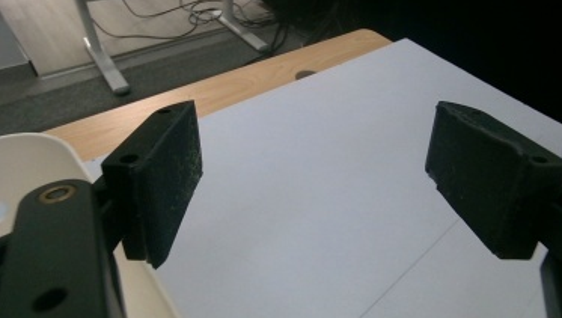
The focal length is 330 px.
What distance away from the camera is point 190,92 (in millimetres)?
502

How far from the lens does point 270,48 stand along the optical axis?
184.0 cm

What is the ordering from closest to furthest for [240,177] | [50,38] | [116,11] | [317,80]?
[240,177] → [317,80] → [50,38] → [116,11]

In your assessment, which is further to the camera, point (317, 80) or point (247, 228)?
point (317, 80)

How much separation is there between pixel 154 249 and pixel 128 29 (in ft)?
6.869

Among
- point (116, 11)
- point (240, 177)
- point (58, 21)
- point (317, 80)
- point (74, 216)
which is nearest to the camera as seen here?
point (74, 216)

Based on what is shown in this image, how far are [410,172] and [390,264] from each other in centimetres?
13.4

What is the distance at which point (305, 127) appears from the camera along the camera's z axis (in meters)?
0.440

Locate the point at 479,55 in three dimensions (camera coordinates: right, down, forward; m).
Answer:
(0.737, -0.385, 1.164)

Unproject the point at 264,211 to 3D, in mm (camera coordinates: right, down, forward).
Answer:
(-17, 55, 343)

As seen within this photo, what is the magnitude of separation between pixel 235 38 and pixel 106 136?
5.388ft

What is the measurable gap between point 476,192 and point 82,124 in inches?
18.47

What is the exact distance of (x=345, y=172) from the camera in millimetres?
391

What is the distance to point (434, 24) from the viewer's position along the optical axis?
1279 mm

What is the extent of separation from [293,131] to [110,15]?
199.1 cm

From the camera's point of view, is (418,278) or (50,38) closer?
(418,278)

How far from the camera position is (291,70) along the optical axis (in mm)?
571

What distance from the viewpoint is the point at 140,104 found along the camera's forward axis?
18.50 inches

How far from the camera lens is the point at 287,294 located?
0.286m

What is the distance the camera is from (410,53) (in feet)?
2.008

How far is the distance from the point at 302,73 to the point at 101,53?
1.394 metres

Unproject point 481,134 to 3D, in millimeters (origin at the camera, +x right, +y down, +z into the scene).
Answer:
(53, -6, 84)

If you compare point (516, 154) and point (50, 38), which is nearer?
point (516, 154)
